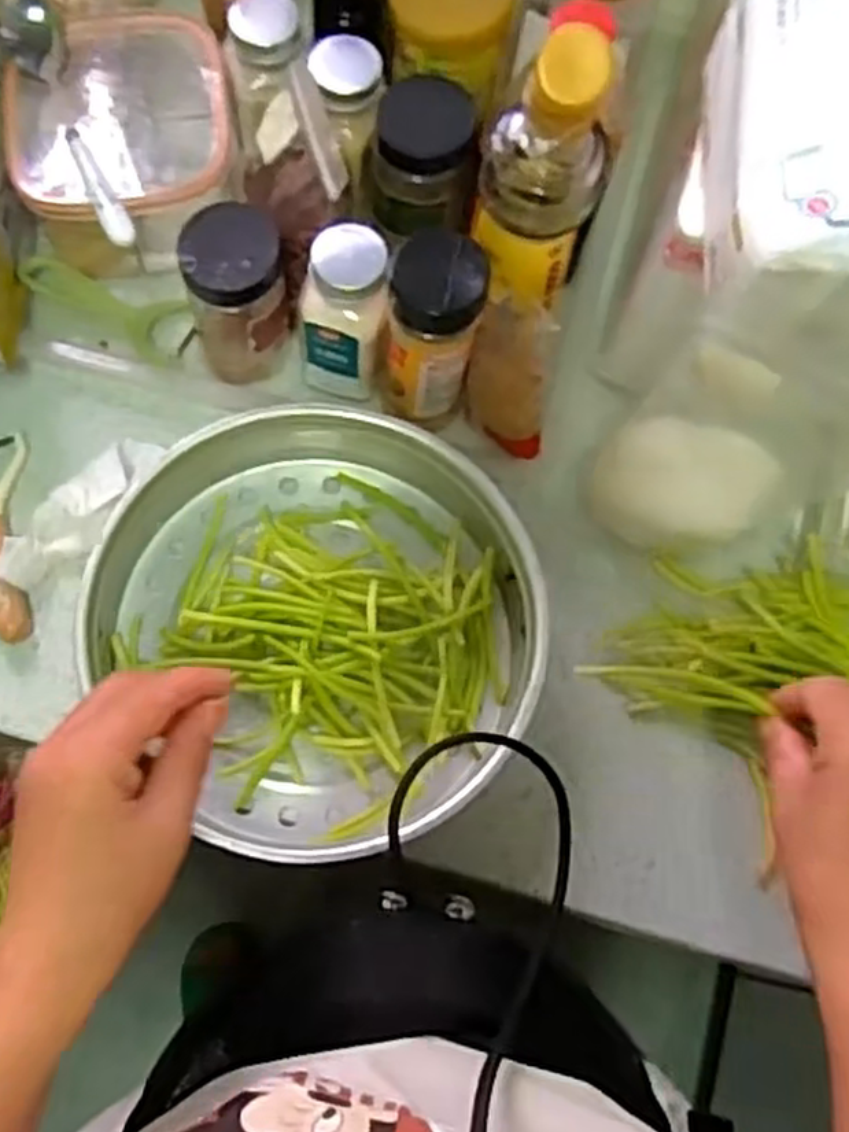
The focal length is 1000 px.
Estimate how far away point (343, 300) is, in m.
0.58
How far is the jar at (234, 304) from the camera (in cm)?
61.3
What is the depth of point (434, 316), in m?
0.56
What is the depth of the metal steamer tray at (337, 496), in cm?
58.9
